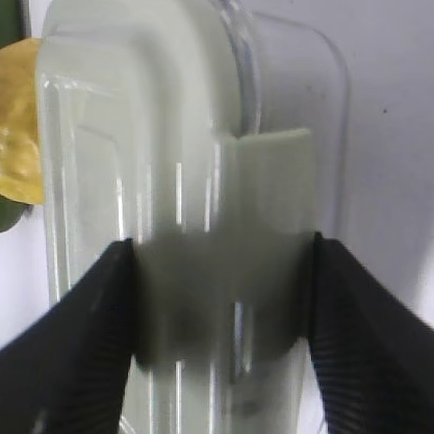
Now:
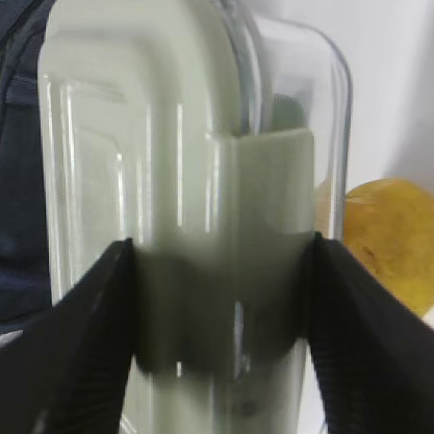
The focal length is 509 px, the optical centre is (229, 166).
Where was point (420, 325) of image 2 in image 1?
on the gripper
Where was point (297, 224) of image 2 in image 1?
moved
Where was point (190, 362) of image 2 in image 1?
moved
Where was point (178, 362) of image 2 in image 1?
moved
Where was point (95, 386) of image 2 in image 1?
on the gripper
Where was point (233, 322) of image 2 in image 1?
moved
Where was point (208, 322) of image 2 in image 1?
moved
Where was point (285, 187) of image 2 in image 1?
moved
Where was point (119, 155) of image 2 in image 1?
moved
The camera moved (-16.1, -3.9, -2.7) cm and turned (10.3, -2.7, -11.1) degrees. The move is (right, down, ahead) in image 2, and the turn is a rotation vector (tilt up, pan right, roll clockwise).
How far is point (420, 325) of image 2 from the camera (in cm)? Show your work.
Same point in image 1: it moves with the camera, so can't triangulate
Depth by eye ≈ 8.3 cm
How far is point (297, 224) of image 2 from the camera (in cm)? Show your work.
Same point in image 1: it moved, so can't triangulate
Depth by eye ≈ 10.3 cm
